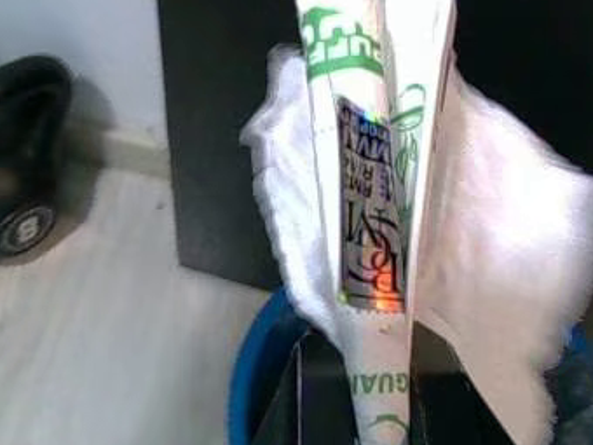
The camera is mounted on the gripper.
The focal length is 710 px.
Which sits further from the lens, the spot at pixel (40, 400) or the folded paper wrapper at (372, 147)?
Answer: spot at pixel (40, 400)
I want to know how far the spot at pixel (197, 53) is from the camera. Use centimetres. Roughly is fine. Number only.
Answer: 48
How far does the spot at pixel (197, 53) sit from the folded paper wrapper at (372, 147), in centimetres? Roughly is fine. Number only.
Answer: 41
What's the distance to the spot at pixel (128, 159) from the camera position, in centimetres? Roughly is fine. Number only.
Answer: 87
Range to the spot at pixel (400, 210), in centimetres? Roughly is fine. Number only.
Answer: 9
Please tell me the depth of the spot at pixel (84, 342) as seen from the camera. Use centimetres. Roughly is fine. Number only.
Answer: 79
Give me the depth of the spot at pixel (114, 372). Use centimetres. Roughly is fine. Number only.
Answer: 78
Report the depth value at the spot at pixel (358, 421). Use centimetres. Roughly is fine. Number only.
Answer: 8
